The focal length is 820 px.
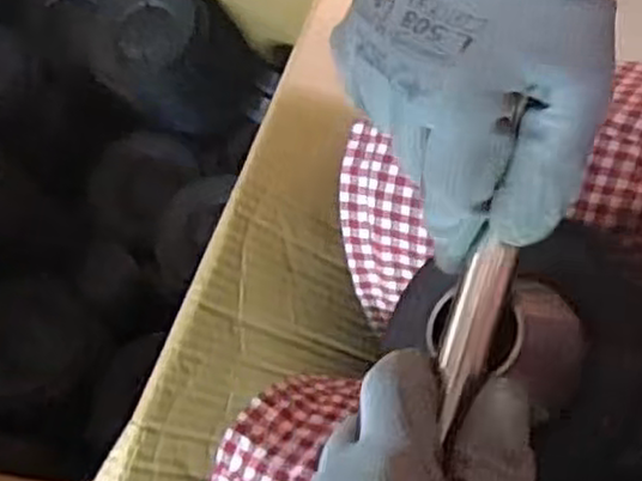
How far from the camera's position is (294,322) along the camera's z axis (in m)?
0.599

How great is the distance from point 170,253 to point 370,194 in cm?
38.8

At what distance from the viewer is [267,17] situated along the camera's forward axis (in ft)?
2.716

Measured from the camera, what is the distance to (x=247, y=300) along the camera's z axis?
56.7 cm

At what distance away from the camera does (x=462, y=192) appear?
0.272 metres

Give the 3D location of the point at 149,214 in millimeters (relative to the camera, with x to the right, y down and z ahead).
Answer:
(-167, -28, 864)

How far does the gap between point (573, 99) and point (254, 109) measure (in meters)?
0.607

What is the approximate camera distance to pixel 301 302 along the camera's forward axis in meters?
0.602

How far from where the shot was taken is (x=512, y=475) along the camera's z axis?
25.4 centimetres

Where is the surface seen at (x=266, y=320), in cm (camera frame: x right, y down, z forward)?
(-3.4, 5.3, 58.1)

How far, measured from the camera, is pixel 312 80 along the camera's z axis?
22.07 inches

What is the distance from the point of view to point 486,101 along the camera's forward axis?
0.250 metres

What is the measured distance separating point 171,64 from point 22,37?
16.8 centimetres

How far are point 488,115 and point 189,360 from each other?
1.093ft

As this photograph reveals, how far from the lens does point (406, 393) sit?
0.261 meters

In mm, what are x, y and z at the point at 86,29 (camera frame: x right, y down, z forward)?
(-241, -224, 899)
